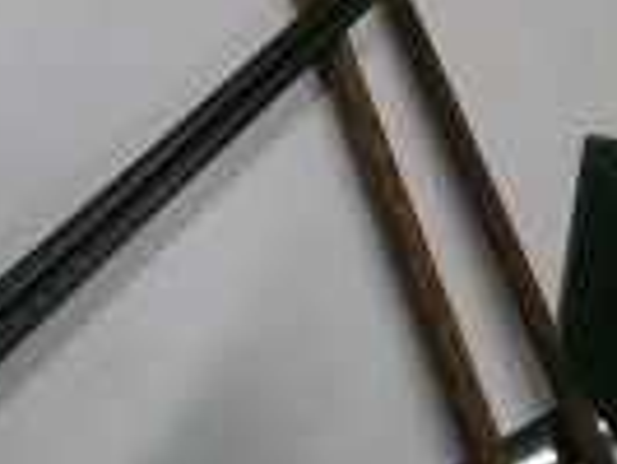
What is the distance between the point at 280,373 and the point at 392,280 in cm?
3.0

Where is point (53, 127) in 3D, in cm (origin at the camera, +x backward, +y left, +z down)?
(-19.0, 5.0, -2.0)

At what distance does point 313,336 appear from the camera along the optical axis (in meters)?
0.18

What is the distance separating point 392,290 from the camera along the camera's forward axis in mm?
189

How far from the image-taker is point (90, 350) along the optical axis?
16.6 cm

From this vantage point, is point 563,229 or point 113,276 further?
point 563,229

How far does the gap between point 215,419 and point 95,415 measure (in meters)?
0.02

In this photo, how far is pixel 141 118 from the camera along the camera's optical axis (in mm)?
197

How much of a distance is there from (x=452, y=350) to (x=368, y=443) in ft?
0.07

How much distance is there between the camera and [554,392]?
0.18 m

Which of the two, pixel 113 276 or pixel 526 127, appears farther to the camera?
pixel 526 127

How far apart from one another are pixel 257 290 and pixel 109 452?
4.0cm

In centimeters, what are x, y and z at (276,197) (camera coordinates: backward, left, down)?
(-19.4, 0.7, -0.7)

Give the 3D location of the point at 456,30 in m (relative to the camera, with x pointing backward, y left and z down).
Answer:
(-0.237, -0.034, -0.047)

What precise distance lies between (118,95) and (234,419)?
0.234ft

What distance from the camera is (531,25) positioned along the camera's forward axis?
244 mm

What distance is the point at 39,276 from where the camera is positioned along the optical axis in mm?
164

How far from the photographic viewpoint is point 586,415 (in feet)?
0.59

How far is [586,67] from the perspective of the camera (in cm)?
24.0
